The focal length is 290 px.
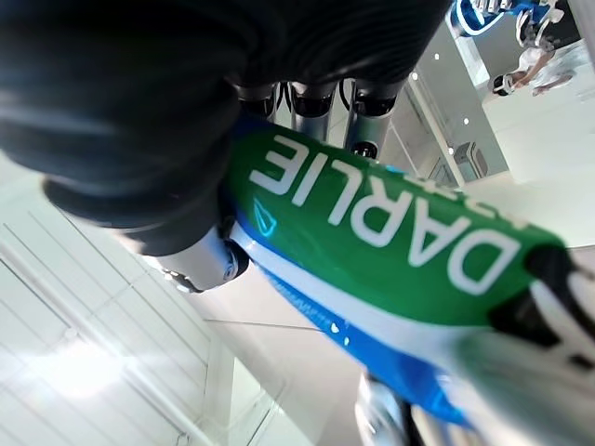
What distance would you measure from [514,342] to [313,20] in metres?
0.094

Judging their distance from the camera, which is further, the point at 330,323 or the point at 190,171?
the point at 330,323

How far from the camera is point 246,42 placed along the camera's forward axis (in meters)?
0.067

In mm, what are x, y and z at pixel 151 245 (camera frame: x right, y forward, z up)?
(-40, 89, -3)

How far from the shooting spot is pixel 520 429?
0.065 metres

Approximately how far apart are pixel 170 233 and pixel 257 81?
0.169 feet

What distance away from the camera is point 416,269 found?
0.266 feet

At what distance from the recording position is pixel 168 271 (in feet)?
0.340

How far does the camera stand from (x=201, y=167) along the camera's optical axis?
76 mm

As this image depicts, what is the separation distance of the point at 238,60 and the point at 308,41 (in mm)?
22

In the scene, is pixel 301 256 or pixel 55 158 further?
pixel 301 256

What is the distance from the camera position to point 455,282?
0.257 ft

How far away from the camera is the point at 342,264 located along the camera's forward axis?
89mm

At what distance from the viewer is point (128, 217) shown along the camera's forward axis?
75 millimetres

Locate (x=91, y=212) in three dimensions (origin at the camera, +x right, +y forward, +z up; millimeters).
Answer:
(-47, 72, 6)

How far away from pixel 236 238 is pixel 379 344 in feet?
0.193

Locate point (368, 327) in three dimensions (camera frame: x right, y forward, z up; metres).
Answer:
(0.025, 0.084, -0.026)

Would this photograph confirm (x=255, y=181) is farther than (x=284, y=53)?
Yes

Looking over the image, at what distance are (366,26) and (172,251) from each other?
0.085 meters

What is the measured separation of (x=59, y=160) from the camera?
62 mm
